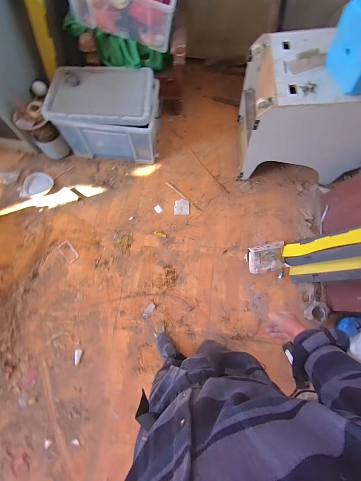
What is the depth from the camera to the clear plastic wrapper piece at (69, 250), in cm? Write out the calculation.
Opposite edges: (61, 243), (75, 261)
Actual size across the view ≈ 15.9 cm
Size in the image = √((75 - 61)² + (261 - 243)²) = 23 px
Focal length ≈ 210 px
Distance from the camera = focal length · actual size / size in the image = 210 · 15.9 / 23 = 145.2 cm
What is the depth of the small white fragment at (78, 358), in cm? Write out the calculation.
Opposite edges: (79, 348), (76, 366)
Actual size across the view ≈ 10.9 cm
Size in the image = √((79 - 76)² + (366 - 348)²) = 18 px
Distance from the camera = focal length · actual size / size in the image = 210 · 10.9 / 18 = 127.2 cm
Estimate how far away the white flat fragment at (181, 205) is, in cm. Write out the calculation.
Opposite edges: (181, 198), (181, 215)
Actual size across the view ≈ 12.8 cm
Size in the image = 215 - 198 = 17 px
Distance from the camera = focal length · actual size / size in the image = 210 · 12.8 / 17 = 158.1 cm
